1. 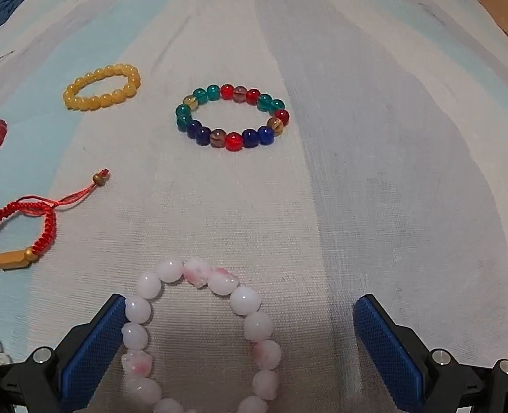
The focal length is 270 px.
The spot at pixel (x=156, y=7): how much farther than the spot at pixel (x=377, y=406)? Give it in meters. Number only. 0.248
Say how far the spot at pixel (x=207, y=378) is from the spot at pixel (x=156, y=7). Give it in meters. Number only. 0.474
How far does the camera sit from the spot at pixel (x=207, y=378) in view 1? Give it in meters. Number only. 0.091
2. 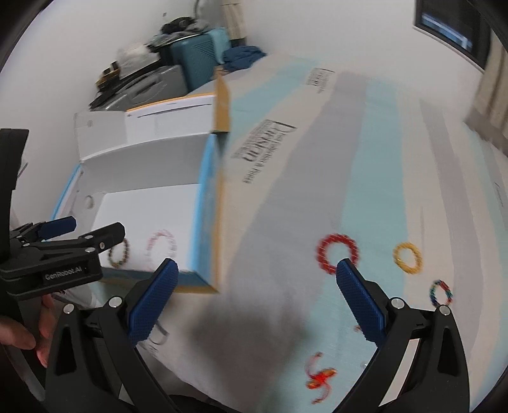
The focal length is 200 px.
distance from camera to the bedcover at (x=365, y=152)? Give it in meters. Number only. 0.452
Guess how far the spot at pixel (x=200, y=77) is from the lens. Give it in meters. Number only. 0.818
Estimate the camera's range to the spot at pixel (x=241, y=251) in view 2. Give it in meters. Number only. 0.311
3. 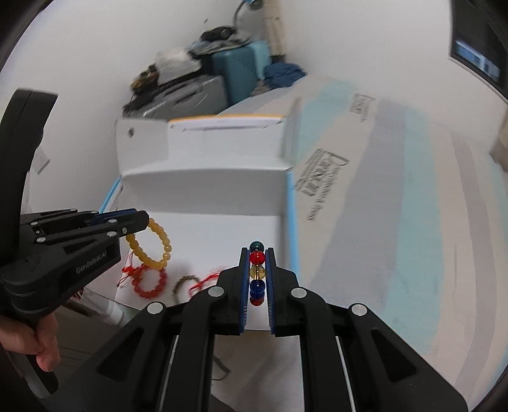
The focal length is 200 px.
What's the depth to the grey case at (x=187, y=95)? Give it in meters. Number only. 0.670
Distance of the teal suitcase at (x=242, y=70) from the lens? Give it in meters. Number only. 0.797
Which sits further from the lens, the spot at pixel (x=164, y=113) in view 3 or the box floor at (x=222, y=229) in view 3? spot at pixel (x=164, y=113) in view 3
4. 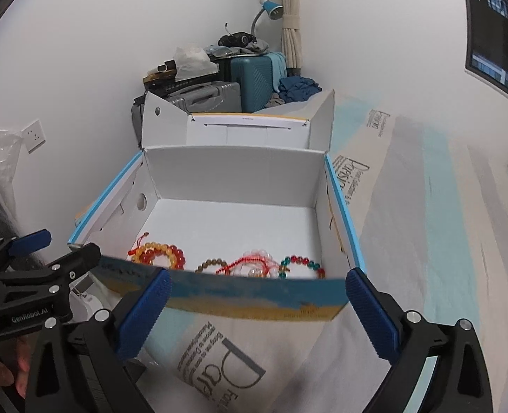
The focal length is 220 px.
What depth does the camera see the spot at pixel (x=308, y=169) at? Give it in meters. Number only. 0.360
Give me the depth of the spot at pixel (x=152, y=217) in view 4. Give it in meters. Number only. 0.393
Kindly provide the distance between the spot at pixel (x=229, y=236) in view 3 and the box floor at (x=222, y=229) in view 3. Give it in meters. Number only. 0.026
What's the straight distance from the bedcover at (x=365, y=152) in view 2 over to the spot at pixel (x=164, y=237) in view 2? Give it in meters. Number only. 0.513
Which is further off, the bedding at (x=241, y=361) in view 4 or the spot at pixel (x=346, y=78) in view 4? spot at pixel (x=346, y=78) in view 4
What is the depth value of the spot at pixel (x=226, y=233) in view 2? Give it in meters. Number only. 0.330
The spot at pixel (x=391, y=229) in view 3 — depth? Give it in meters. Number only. 0.357
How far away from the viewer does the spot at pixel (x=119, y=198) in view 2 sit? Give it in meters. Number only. 0.383
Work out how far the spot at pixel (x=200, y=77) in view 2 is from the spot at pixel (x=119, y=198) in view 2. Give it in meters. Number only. 0.783
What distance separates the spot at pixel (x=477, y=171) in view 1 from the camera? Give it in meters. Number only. 0.159
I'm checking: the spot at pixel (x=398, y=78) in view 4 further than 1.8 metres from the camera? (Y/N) N
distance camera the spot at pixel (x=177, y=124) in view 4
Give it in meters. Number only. 0.504
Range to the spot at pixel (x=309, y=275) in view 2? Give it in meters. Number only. 0.281
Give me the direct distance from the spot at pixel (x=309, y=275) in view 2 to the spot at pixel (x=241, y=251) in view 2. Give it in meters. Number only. 0.115
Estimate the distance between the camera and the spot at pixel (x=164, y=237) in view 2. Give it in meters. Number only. 0.323
